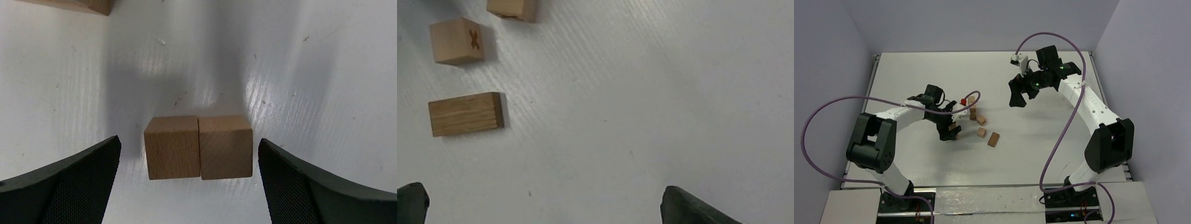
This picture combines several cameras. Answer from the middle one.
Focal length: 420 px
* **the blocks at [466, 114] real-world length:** 62 millimetres
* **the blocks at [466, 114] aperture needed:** 30 millimetres
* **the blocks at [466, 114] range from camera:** 337 millimetres
